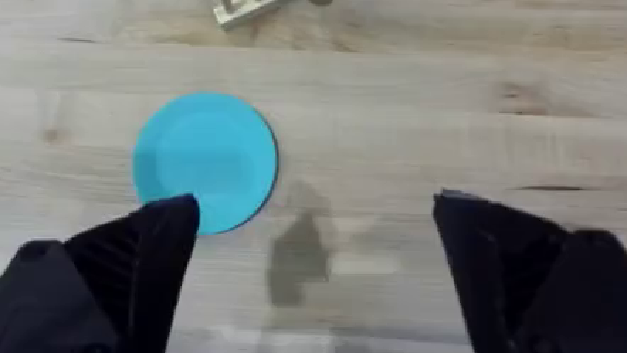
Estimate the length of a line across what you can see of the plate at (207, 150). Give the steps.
Physical size ≈ 11.5 cm
Edges: (145, 125), (268, 193)
Size in pixels = √((268 - 145)² + (193 - 125)²) = 141 px
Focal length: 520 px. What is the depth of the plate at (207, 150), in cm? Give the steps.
Depth = focal length × physical size / size in pixels = 520 × 11.5 / 141 = 42.4 cm
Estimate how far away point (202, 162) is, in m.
0.413
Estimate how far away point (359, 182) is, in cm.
41.0
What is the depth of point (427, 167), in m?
0.410
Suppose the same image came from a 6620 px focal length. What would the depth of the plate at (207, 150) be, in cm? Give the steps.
Depth = focal length × physical size / size in pixels = 6620 × 11.5 / 141 = 539.9 cm
